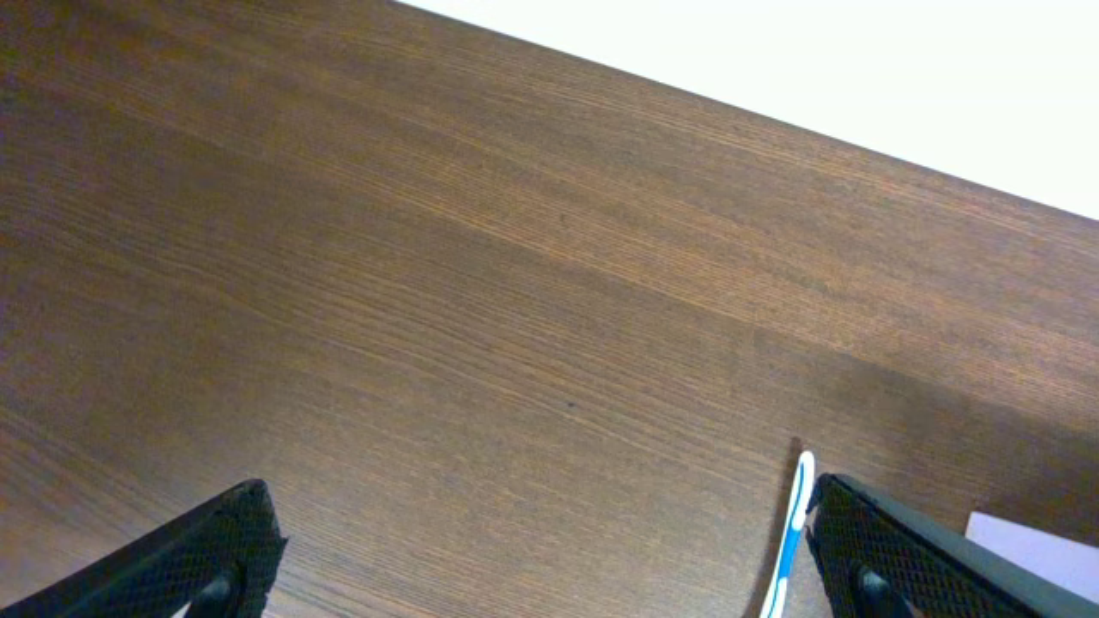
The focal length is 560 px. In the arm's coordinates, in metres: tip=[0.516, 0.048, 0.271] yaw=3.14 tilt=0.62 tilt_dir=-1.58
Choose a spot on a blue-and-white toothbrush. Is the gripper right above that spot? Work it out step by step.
Blue-and-white toothbrush: pixel (807, 464)
Going straight down, the gripper lands at: (547, 429)
Error right in the picture ≈ 0.171 m
Error up in the picture ≈ -0.021 m
Picture right, in the arm's axes = (cos(yaw), sin(yaw)) = (cos(3.14), sin(3.14)) = (-1.000, 0.002)
Picture up, in the arm's axes = (-sin(yaw), cos(yaw)) = (-0.002, -1.000)
Move = error right * picture right + error up * picture up = 0.171 * (-1.000, 0.002) + (-0.021) * (-0.002, -1.000) = (-0.171, 0.021) m
Target = tip + move = (0.516, 0.048) + (-0.171, 0.021) = (0.345, 0.069) m
Distance to move = sqrt((-0.171)^2 + 0.021^2) = 0.172 m
Lined up (within 0.02 m)? 0.172 >= 0.02, so no
